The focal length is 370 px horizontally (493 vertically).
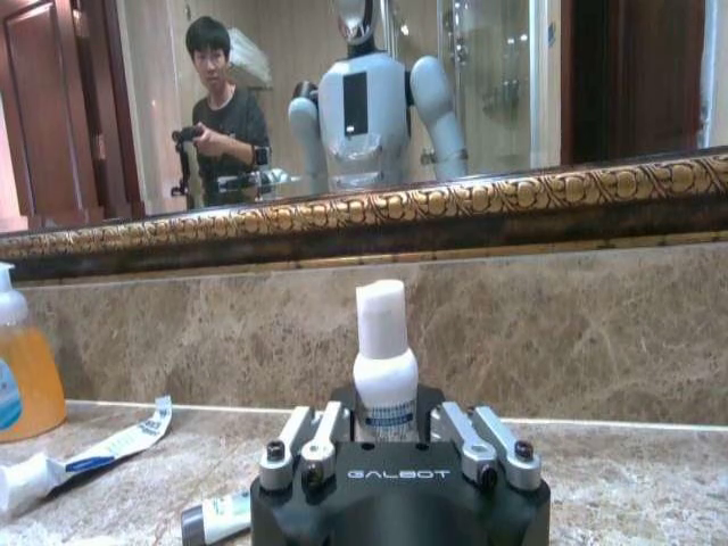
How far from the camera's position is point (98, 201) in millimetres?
2057

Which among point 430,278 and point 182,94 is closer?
point 430,278

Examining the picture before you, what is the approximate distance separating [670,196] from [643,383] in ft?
0.411

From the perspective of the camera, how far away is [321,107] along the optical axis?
1186mm

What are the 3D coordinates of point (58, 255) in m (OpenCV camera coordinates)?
(-0.400, -0.023, 0.475)

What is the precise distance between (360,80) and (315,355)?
34.09 inches

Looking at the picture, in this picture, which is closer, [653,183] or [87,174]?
[653,183]

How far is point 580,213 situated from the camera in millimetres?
322

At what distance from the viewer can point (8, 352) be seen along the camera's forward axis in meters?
0.425

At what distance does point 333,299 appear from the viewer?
15.57 inches

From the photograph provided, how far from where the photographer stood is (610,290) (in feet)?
1.079

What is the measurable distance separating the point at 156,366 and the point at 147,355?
0.016 metres

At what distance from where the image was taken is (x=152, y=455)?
37.2 cm

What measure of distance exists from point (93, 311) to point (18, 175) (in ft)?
7.740

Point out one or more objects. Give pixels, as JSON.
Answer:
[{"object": "upright tiny white bottle", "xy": [380, 364]}]

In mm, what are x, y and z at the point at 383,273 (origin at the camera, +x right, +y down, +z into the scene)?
(17, -4, 376)

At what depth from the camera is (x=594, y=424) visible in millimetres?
341
